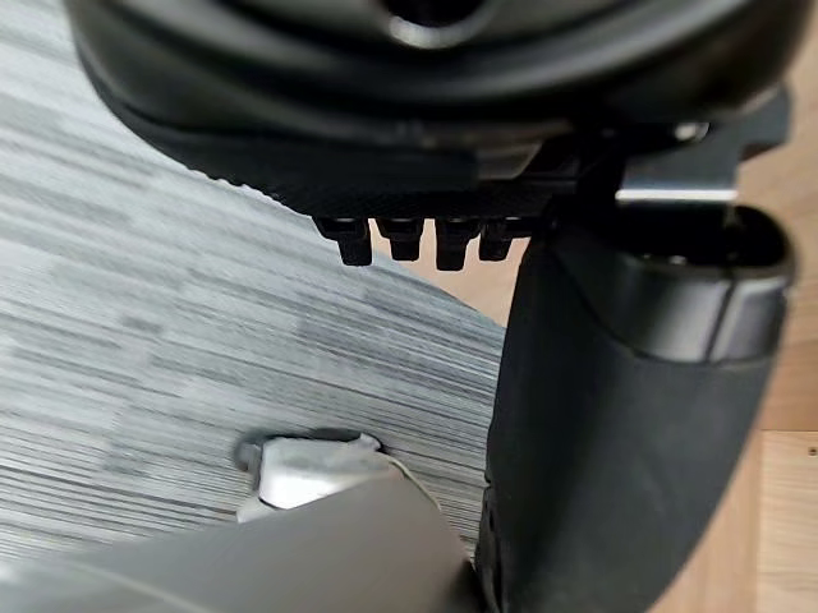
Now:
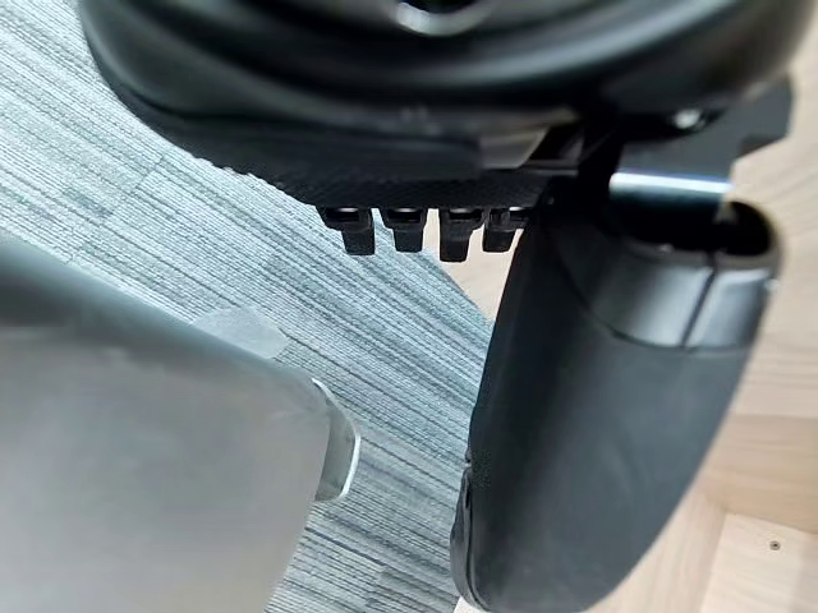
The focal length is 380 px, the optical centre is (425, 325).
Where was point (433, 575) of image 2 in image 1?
hidden
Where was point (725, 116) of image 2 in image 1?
on the gripper
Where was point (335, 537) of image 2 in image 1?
hidden
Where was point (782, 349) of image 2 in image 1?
hidden
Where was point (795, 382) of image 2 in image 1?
hidden
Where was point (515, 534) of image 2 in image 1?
on the gripper
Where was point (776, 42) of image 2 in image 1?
on the gripper
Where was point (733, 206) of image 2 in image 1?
on the gripper
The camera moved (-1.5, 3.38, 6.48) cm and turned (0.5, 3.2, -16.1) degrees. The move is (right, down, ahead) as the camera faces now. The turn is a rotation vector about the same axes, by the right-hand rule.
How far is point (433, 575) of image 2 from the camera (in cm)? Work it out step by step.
In image 1: hidden, so can't triangulate
Depth ≈ 50.8 cm
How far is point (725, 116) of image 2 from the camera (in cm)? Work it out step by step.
In image 1: it moves with the camera, so can't triangulate
Depth ≈ 4.5 cm
